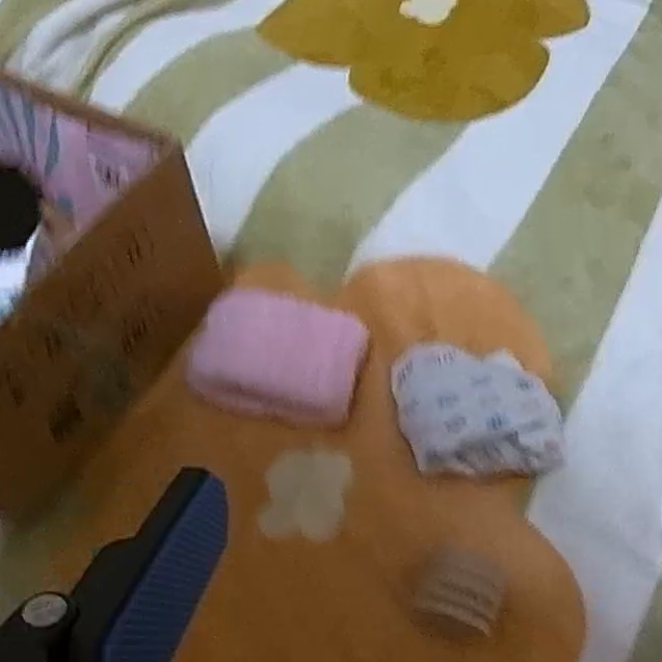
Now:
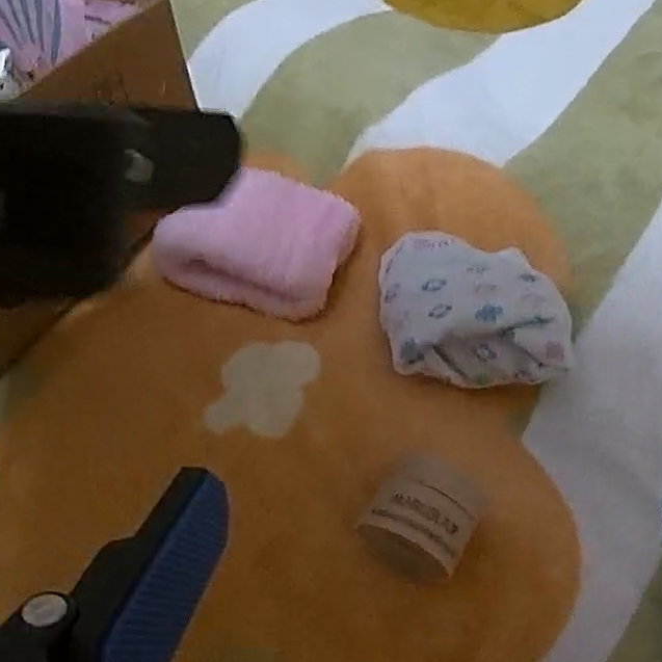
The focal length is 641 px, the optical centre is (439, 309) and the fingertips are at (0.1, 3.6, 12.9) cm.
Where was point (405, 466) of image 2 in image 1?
[439, 554]
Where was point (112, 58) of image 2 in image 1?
[135, 210]
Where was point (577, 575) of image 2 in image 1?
[584, 622]
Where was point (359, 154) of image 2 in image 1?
[357, 268]
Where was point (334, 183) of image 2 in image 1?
[338, 299]
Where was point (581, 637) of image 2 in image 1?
out of view
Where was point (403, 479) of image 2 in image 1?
[440, 566]
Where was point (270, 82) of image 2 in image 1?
[263, 194]
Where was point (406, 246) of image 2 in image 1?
[417, 361]
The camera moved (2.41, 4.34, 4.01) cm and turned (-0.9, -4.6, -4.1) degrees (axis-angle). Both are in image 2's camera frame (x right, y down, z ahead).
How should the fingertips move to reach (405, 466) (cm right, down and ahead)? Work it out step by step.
Same point in image 1: (439, 554)
Lens distortion: too large to triangulate
Estimated depth ≈ 19.3 cm
Right of the camera = (x − centre x) × depth ÷ focal length = (405 − 439) × 19.3 ÷ 641 = -1.0 cm
Down from the camera = (y − centre y) × depth ÷ focal length = (466 − 309) × 19.3 ÷ 641 = 4.7 cm
From the fingertips = (right, down, depth) − fingertips = (-1.0, 4.7, 19.3) − (0.1, 3.6, 12.9) = (-1.1, 1.1, 6.4) cm
If I closed now, would that point be between the fingertips? no
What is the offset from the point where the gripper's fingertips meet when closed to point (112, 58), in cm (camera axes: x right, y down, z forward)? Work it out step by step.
Same point in image 1: (135, 210)
Lens distortion: too large to triangulate
Estimated depth ≈ 21.1 cm
Right of the camera ≈ -12.7 cm
Down from the camera ≈ -9.7 cm
From the fingertips = (right, down, depth) − fingertips = (-12.7, -9.7, 21.1) − (0.1, 3.6, 12.9) = (-12.8, -13.3, 8.2) cm
If I closed now, would that point be between the fingertips? no
